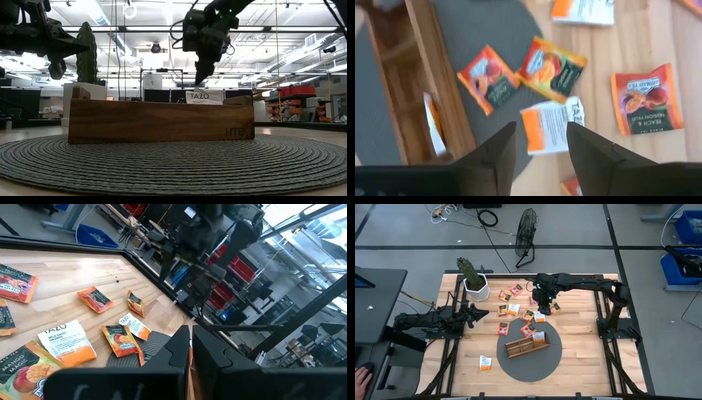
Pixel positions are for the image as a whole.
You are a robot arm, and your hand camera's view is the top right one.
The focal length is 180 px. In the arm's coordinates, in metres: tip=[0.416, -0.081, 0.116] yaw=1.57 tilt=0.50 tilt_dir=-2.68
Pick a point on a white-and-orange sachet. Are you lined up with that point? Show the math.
White-and-orange sachet: pixel (548, 126)
Where the gripper would land: (556, 121)
Error right in the picture ≈ -0.010 m
Error up in the picture ≈ -0.007 m
Picture right, in the arm's axes = (cos(yaw), sin(yaw)) = (cos(1.57), sin(1.57)) = (0.001, 1.000)
Picture up, in the arm's axes = (-sin(yaw), cos(yaw)) = (-1.000, 0.001)
Move = error right * picture right + error up * picture up = -0.010 * (0.001, 1.000) + (-0.007) * (-1.000, 0.001) = (0.007, -0.010) m
Goal = tip + move = (0.416, -0.081) + (0.007, -0.010) = (0.423, -0.091) m
Length of the move = sqrt(0.007^2 + (-0.010)^2) = 0.012 m
Lined up (within 0.02 m)? 0.012 < 0.02, so yes
